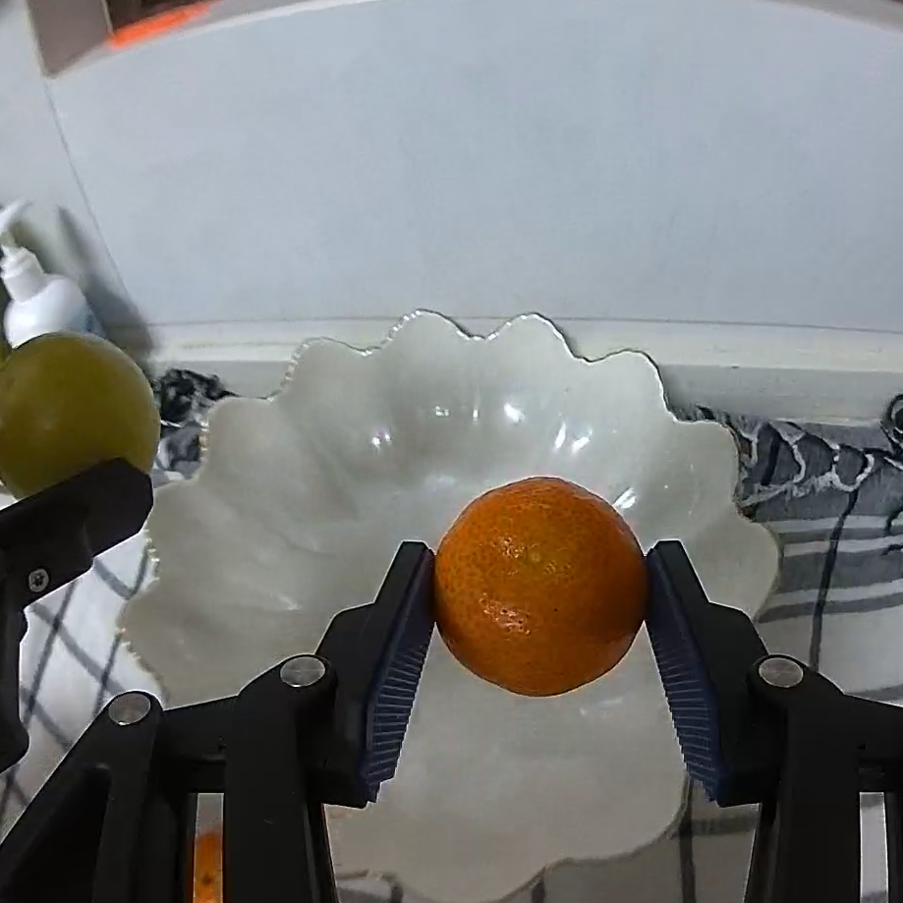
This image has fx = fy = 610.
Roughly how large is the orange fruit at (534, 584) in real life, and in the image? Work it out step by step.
Physical span ≈ 4.1 cm
Edges: (445, 536), (634, 637)
Span in pixels = √((634 − 445)² + (637 − 536)²) = 214 px
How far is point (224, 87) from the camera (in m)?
0.244
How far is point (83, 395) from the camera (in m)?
0.106
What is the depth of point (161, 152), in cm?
26.7
